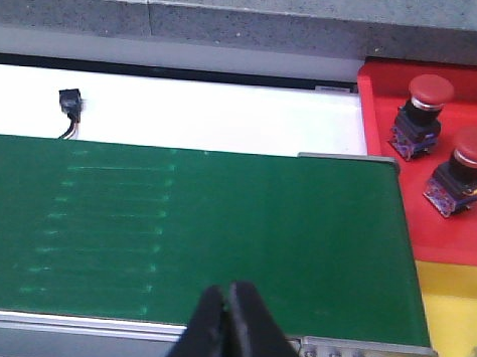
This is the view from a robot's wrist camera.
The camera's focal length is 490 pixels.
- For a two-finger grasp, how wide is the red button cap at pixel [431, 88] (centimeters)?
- The red button cap at pixel [431, 88]: about 3.6 cm.
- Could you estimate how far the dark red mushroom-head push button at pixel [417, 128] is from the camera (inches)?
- About 17.9 in from the camera.
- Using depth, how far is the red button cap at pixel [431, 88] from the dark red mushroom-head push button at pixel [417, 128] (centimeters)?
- Estimated: 3.9 cm.
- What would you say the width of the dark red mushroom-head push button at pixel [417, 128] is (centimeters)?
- Best guess: 3.8 cm.
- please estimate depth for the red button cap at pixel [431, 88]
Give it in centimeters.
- Approximately 43.1 cm.
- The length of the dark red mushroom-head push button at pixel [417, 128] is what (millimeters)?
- That's around 81 mm.
